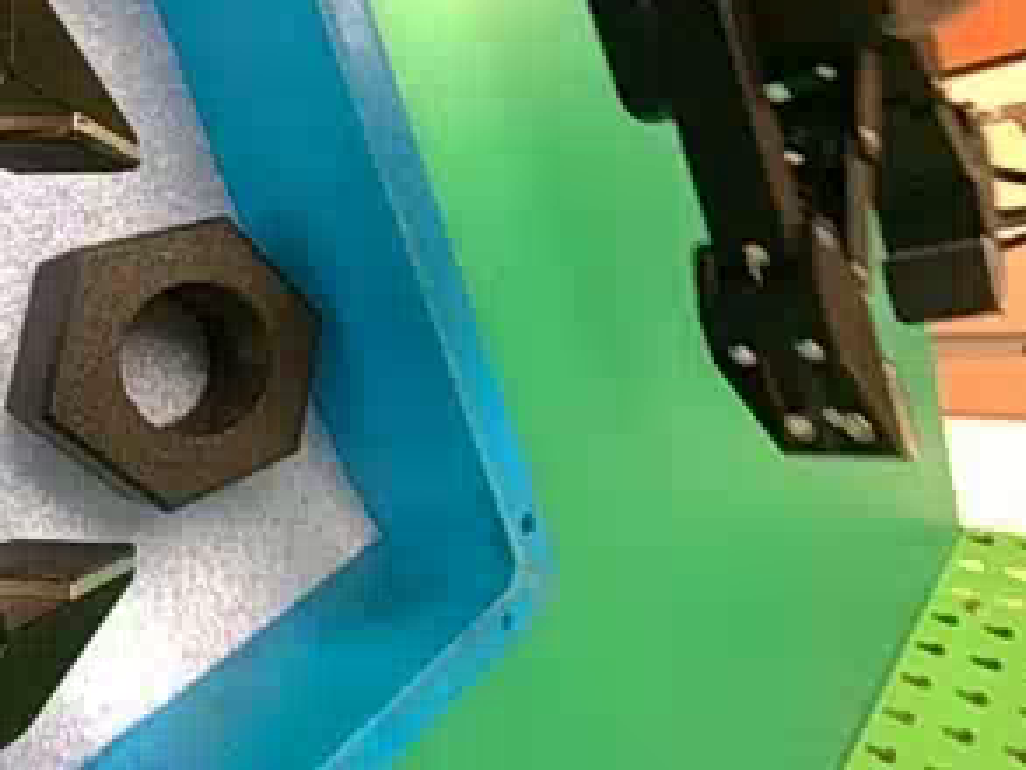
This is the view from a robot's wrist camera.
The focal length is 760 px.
the nut at 197,264 z-depth - 25.4 centimeters
breadth of the nut at 197,264 - 9.6 centimeters
